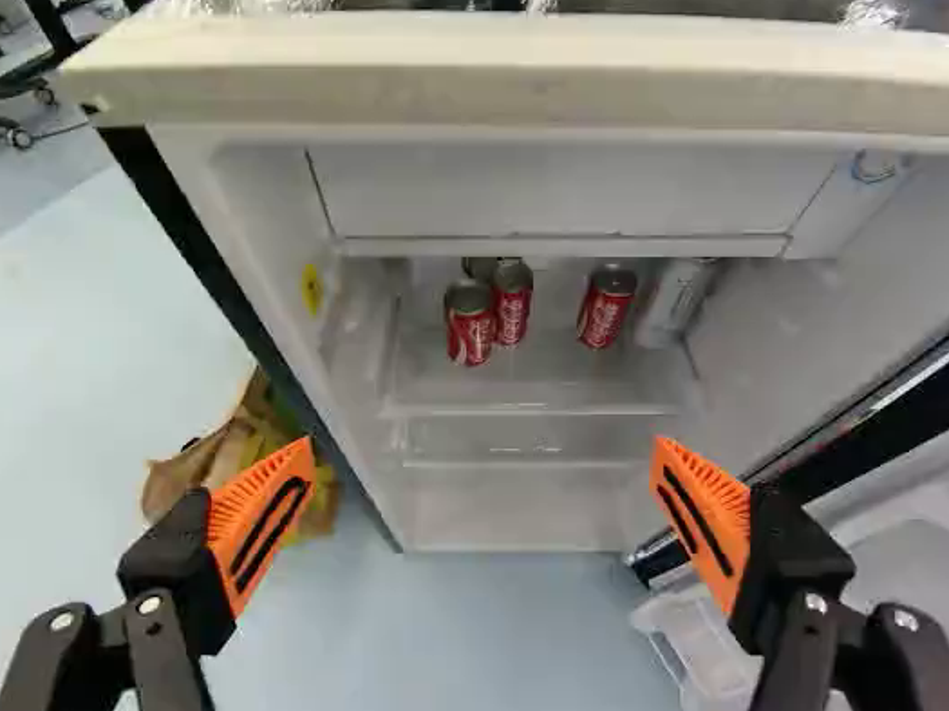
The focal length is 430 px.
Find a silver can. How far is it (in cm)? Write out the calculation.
Location: (673, 301)
Opposite edges: (654, 291), (695, 312)
Apparent size = √((695 − 654)² + (312 − 291)²) = 46 px
Actual size ≈ 5.5 cm
Distance = focal length × actual size ÷ apparent size = 430 × 5.5 ÷ 46 = 51.4 cm
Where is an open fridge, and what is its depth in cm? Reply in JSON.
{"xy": [552, 75], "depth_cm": 14.1}
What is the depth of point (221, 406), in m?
0.972
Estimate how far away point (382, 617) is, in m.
0.736
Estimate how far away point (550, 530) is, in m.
0.805
